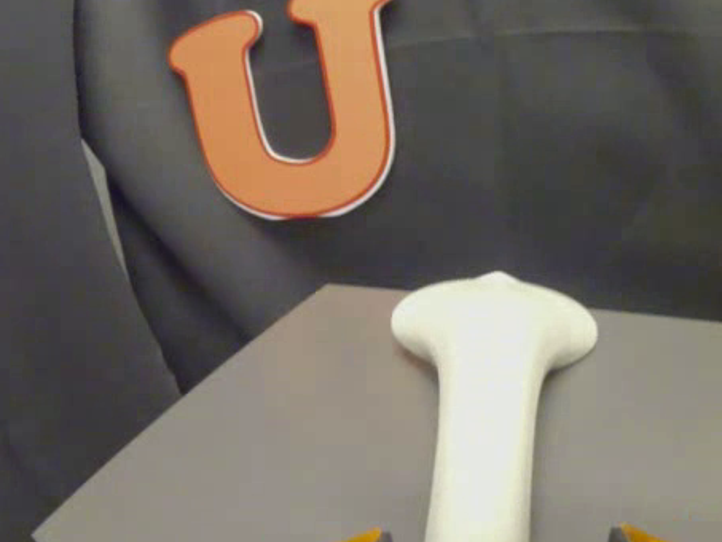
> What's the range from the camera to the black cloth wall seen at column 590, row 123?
~38.8 cm
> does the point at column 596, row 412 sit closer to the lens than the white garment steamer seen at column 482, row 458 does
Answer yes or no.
no
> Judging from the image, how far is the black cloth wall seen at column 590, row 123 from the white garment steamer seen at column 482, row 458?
~34.6 cm
